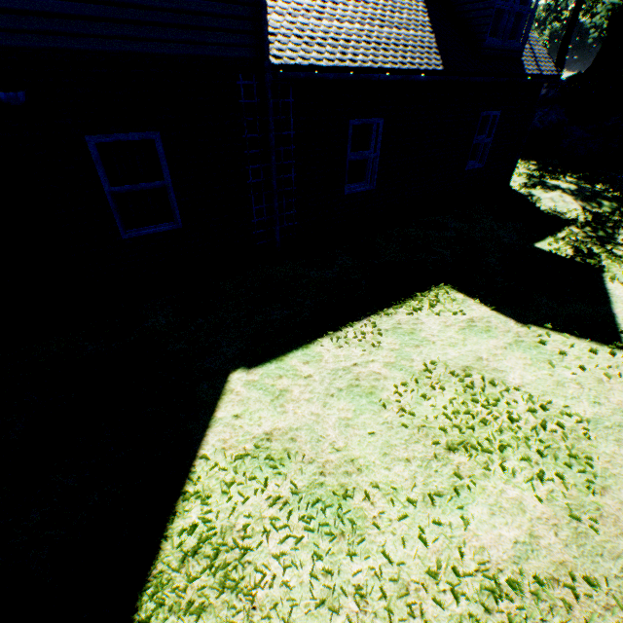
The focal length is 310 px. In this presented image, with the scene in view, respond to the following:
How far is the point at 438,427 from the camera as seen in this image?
373 centimetres

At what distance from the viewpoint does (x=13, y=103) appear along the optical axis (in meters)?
3.38

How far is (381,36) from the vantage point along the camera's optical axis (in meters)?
6.73

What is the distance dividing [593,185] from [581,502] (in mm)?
14514

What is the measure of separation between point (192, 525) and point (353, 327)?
343cm

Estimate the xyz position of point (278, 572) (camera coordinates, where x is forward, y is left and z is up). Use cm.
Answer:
(263, 28, -221)

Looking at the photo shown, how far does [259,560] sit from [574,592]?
2.59 metres

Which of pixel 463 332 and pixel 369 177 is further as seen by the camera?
pixel 369 177

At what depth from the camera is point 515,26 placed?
908cm

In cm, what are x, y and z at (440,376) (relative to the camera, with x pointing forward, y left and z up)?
(434, -180, -90)

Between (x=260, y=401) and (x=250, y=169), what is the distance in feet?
14.8

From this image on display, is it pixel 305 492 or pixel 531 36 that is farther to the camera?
pixel 531 36

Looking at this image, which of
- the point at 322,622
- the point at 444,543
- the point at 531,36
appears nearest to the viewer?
the point at 322,622

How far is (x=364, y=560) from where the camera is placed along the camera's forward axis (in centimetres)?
271

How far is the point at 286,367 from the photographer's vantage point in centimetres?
449

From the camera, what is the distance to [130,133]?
4812 millimetres

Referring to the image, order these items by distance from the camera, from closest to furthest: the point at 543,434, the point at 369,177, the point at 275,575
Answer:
the point at 275,575 → the point at 543,434 → the point at 369,177

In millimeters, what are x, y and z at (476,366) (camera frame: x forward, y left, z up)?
(4586, -2429, -810)

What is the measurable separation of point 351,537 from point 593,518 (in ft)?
7.60

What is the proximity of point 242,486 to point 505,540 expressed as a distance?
2.51m

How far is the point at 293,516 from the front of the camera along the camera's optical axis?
2.97 metres

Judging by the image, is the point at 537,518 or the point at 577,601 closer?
the point at 577,601

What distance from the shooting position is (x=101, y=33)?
13.6 ft
